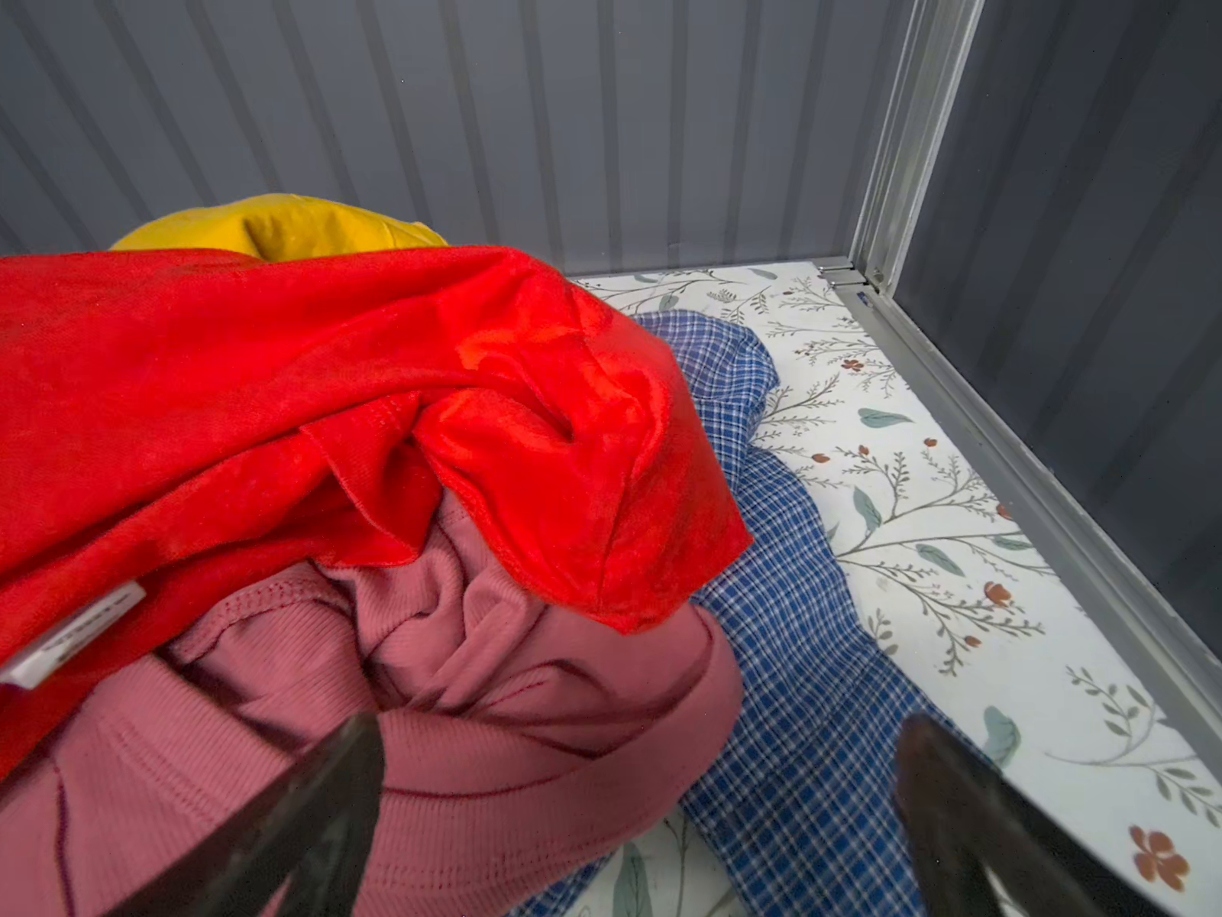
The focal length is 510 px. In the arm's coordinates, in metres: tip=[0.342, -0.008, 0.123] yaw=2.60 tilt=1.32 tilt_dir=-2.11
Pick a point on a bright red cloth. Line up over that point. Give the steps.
Bright red cloth: pixel (202, 418)
Going straight down, the gripper lands at: (641, 888)
Offset right in the picture ≈ -0.118 m
Offset up in the picture ≈ 0.072 m
Picture right, in the arm's axes = (cos(yaw), sin(yaw)) = (cos(2.60), sin(2.60)) = (-0.857, 0.516)
Picture up, in the arm's axes = (-sin(yaw), cos(yaw)) = (-0.516, -0.857)
Move = offset right × picture right + offset up × picture up = -0.118 × (-0.857, 0.516) + 0.072 × (-0.516, -0.857) = (0.064, -0.123) m
Goal = tip + move = (0.342, -0.008) + (0.064, -0.123) = (0.406, -0.131) m
Length of the move = √(0.064² + (-0.123)²) = 0.139 m
Lined up before the move (within 0.02 m)? 0.139 ≥ 0.02, so no
